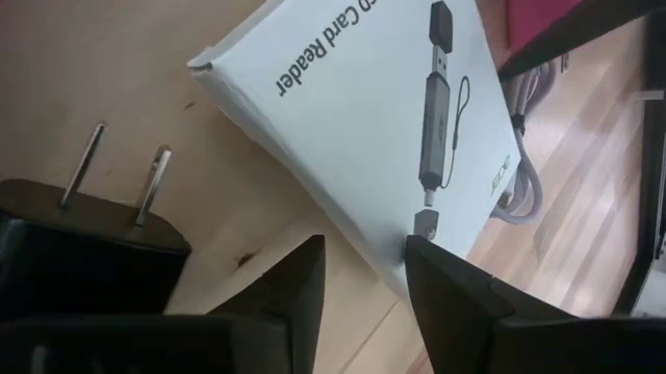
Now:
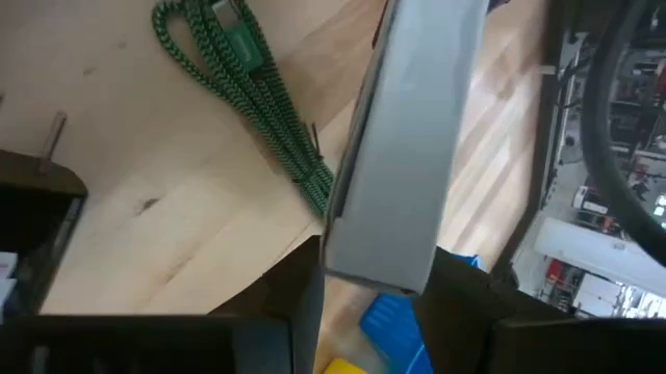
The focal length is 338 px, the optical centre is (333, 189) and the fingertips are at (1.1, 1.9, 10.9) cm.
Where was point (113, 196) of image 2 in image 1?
[208, 249]
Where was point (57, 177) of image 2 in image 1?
[155, 228]
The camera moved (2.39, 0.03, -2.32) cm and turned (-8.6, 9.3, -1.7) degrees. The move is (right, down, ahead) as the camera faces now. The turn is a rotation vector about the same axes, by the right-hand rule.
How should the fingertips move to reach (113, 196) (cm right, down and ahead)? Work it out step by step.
In image 1: (208, 249)
Lens distortion: small
Without the rotation = (208, 249) rotated by (8.6, -9.3, 1.7) degrees = (142, 195)
Shift in x = 142 - 113 = 29 px
Pixels from centre = 142 - 333 = -191 px
Depth = (focal length * move right - pixels from centre * move ahead) / shift = (338 * 2.39 - (-191) * (-2.32)) / 29 = (807.82 - 443.12) / 29 = 364.7 / 29 = 12.6 cm
Right of the camera = (x - centre x) * depth / focal length = (113 - 333) * 12.6 / 338 = -8.2 cm
Down from the camera = (y - centre y) * depth / focal length = (196 - 189) * 12.6 / 338 = 0.3 cm
From the fingertips = (right, down, depth) - fingertips = (-8.2, 0.3, 12.6) - (1.1, 1.9, 10.9) = (-9.3, -1.6, 1.7) cm
Would closing now pinch that exact spot? no
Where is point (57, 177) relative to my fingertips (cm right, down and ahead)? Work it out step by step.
In image 1: (155, 228)
Lens distortion: small, but the point shifts too little to triangulate reliably
Depth by eye: about 9.5 cm
Right of the camera = (x - centre x) * depth / focal length = (57 - 333) * 9.5 / 338 = -7.8 cm
Down from the camera = (y - centre y) * depth / focal length = (177 - 189) * 9.5 / 338 = -0.3 cm
From the fingertips = (right, down, depth) - fingertips = (-7.8, -0.3, 9.5) - (1.1, 1.9, 10.9) = (-8.9, -2.2, -1.4) cm
Would closing now pinch that exact spot? no
